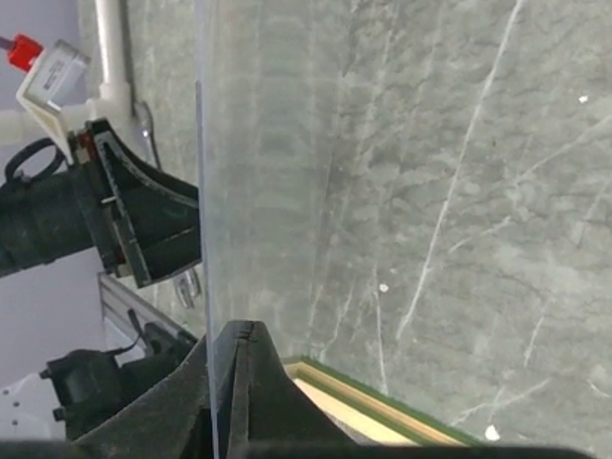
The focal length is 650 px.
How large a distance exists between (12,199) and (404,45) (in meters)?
0.26

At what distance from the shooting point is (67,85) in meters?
0.40

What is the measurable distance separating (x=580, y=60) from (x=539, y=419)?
17.3 cm

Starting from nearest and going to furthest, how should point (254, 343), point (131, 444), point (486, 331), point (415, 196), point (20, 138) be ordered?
1. point (131, 444)
2. point (254, 343)
3. point (486, 331)
4. point (415, 196)
5. point (20, 138)

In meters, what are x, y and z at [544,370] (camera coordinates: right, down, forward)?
(0.116, 0.069, 0.320)

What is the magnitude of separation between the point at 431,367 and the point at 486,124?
148 mm

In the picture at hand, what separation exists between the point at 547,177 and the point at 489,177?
0.107 feet

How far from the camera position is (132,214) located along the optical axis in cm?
40.6

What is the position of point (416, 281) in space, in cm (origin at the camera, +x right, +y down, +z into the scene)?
(6.5, 3.1, 38.5)

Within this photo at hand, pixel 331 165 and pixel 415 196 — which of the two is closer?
pixel 415 196

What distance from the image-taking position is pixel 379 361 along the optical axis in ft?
1.40

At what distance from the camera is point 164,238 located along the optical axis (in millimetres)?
417

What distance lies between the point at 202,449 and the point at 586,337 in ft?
0.86

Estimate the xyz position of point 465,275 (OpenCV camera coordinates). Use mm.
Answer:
(85, 25, 352)

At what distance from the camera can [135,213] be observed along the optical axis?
40.7cm

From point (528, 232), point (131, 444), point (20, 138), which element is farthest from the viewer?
point (20, 138)

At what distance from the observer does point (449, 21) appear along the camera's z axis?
33.3 centimetres

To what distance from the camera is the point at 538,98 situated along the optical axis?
29.9 centimetres

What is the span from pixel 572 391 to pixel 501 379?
0.139 feet

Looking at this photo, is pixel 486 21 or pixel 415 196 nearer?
pixel 486 21

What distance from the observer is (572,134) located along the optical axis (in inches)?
11.37

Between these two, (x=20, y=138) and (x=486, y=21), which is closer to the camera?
(x=486, y=21)

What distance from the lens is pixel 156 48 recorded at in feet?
2.09
